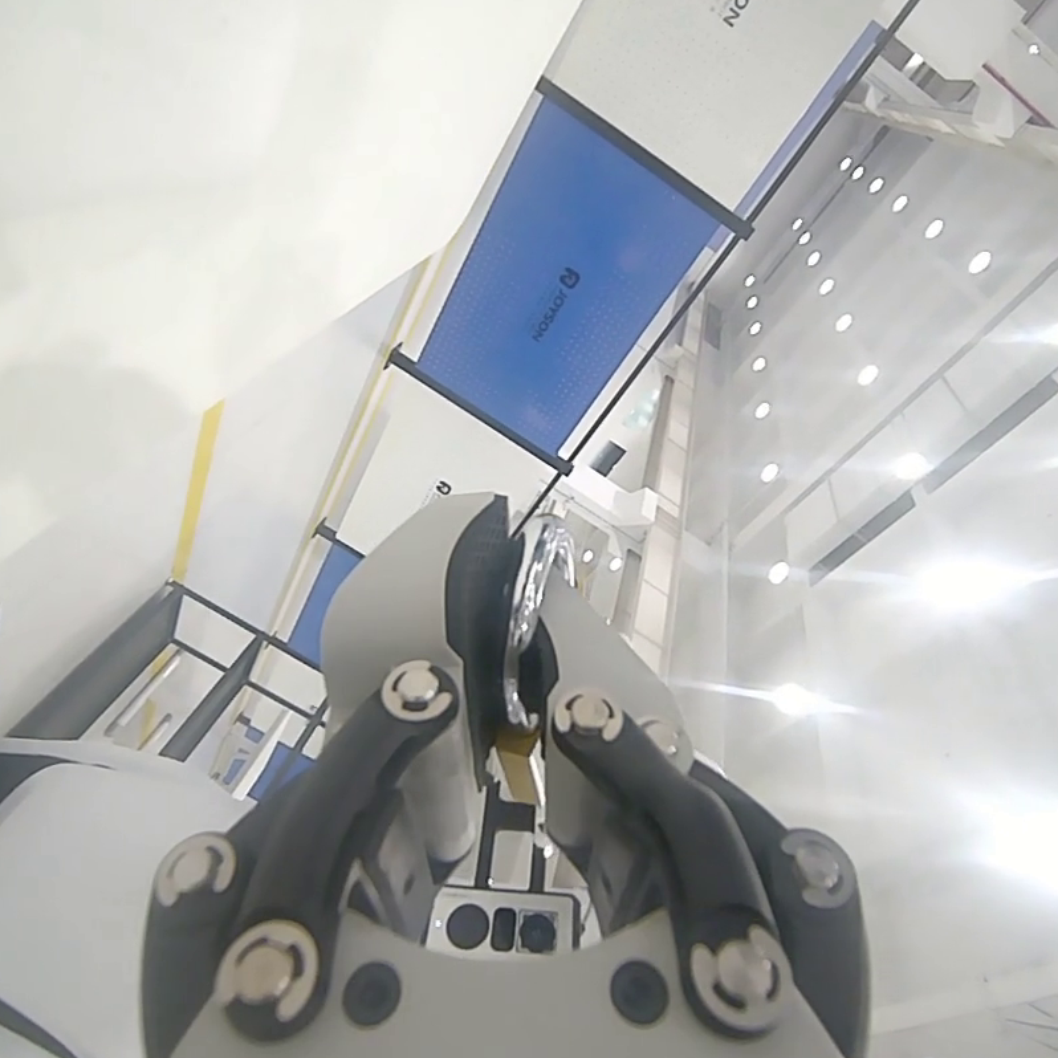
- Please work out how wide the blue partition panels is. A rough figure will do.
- 0.9 metres
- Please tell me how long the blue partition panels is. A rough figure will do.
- 1.4 metres
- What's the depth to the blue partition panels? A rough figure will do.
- 3.0 metres
